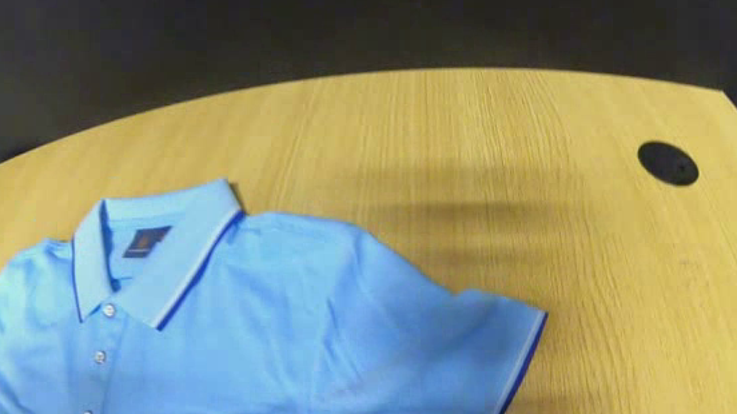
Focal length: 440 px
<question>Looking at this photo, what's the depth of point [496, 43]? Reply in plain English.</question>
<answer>From the viewpoint of this photo, point [496, 43] is 35.0 cm away.</answer>
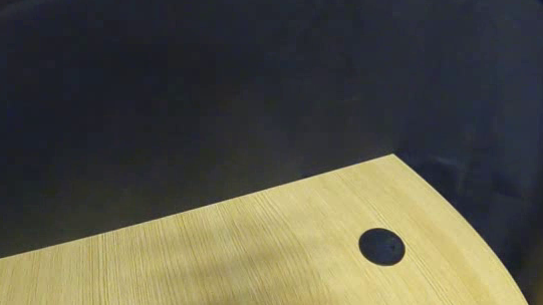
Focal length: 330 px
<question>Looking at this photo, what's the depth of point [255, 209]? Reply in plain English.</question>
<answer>From the viewpoint of this photo, point [255, 209] is 36.9 cm away.</answer>
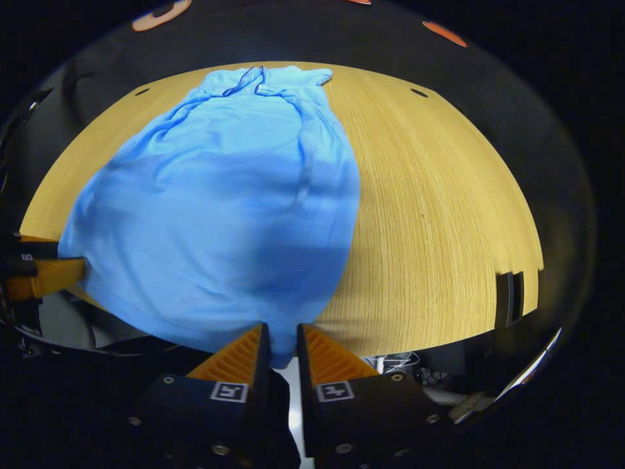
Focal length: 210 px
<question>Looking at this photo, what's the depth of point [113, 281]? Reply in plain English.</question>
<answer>From the viewpoint of this photo, point [113, 281] is 11.8 cm away.</answer>
